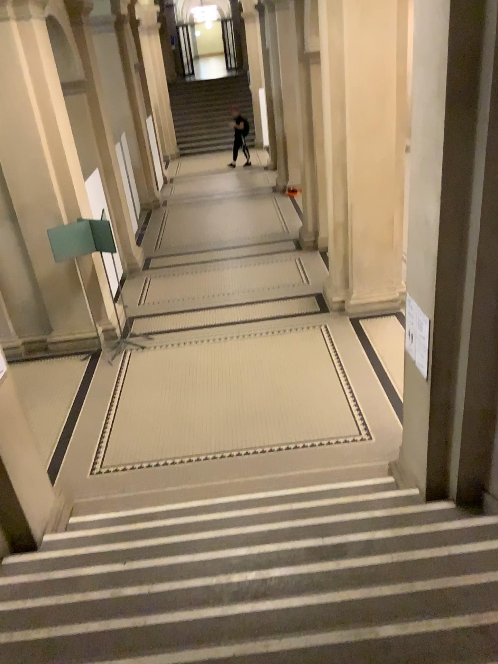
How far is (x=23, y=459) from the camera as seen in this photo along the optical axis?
3.95m

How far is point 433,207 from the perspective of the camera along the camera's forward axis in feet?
10.7

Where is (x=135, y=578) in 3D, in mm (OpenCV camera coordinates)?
(-692, 1553, 3377)

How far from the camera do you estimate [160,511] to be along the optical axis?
4.52 meters

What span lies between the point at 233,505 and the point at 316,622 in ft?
6.24

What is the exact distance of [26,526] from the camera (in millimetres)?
3977

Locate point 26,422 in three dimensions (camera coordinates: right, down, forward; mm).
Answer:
(-1685, 744, 4188)

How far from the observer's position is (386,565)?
3.10m

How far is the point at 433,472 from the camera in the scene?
3914mm

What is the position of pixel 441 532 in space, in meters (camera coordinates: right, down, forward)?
(1.23, 1.31, 3.50)

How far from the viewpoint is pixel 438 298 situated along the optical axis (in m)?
3.42

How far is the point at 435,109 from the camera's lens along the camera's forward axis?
9.74ft

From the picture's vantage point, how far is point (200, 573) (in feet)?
10.9

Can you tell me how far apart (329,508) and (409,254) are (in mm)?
1987

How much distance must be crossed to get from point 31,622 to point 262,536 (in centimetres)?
150

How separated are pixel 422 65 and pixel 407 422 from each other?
7.87 feet
